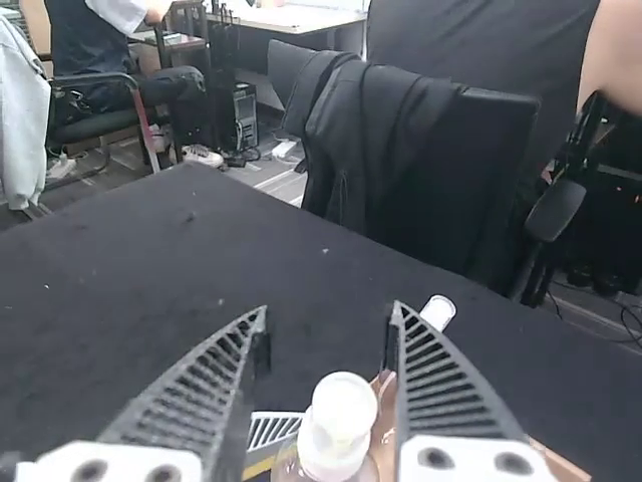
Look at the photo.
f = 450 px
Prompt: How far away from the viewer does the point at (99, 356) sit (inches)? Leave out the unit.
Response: 17.0

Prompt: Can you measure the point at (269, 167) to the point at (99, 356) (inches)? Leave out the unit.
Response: 73.1

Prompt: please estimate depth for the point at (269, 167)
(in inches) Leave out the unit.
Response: 87.9

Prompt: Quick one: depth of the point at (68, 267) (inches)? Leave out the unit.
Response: 21.1

